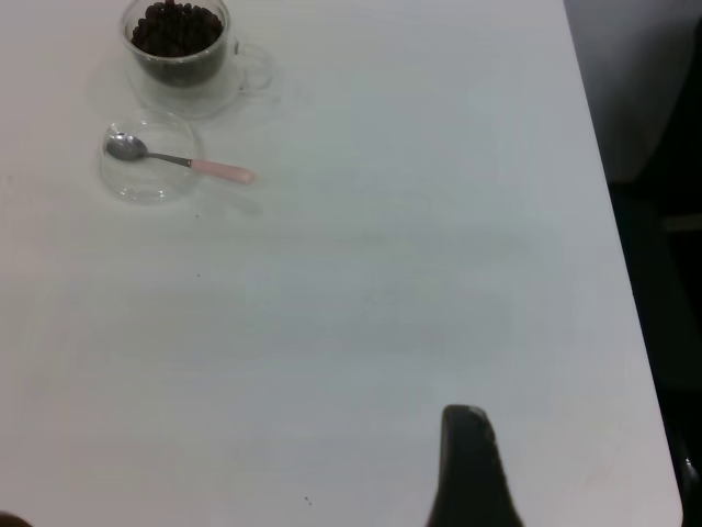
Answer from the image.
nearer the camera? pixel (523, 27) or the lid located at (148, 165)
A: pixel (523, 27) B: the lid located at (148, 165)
B: the lid located at (148, 165)

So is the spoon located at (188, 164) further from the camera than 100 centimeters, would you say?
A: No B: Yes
A: No

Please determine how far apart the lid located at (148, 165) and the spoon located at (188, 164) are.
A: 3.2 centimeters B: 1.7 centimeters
A: 3.2 centimeters

